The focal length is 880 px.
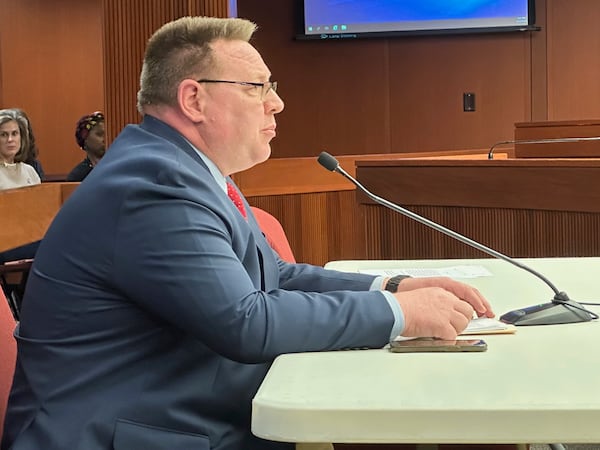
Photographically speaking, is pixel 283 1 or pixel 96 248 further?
pixel 283 1

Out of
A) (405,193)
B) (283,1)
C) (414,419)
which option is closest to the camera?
(414,419)

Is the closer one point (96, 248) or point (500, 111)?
point (96, 248)

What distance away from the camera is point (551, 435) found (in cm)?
102

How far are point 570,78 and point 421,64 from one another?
118 cm

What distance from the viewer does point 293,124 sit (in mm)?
6934

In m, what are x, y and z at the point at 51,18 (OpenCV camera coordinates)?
(-2.26, -1.88, 8.05)

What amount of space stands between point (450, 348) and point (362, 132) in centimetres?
577

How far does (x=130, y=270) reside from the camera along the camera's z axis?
1.32 m

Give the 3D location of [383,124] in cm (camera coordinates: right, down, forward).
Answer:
(66, -80, 701)

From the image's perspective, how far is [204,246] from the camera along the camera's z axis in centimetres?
131

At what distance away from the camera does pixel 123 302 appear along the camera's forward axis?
138 centimetres

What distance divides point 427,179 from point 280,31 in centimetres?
345

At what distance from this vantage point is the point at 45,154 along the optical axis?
8078 millimetres

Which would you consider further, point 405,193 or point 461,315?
point 405,193

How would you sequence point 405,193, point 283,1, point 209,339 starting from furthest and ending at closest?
point 283,1, point 405,193, point 209,339

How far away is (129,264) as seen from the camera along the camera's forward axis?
52.1 inches

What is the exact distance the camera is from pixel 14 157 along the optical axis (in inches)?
210

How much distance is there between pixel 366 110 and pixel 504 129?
1095 mm

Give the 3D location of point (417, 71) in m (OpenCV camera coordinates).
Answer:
(0.92, -1.21, 6.95)

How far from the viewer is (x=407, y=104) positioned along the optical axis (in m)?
7.00

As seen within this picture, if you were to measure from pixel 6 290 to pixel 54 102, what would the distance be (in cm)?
402

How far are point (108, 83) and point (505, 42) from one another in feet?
12.9
